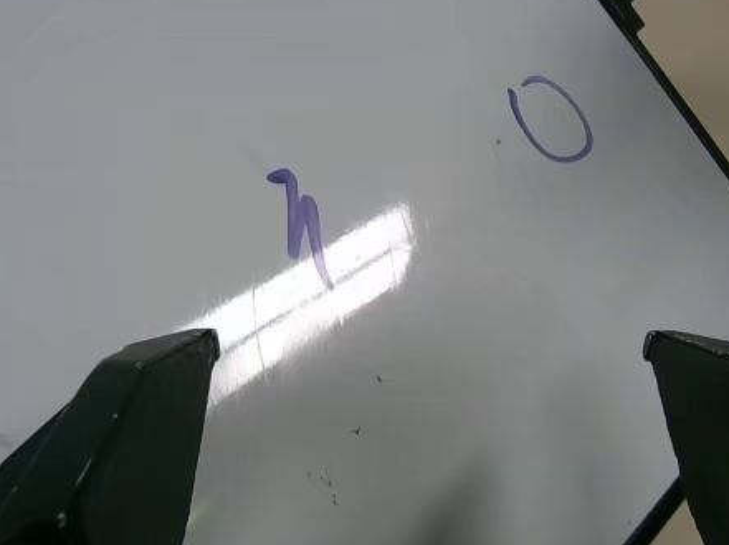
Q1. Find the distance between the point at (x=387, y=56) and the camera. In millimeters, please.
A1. 164

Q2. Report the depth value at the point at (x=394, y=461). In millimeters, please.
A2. 124

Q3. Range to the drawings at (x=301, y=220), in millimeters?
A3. 138

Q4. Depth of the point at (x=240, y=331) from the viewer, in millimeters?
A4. 123

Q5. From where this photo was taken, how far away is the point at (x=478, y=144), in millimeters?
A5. 165

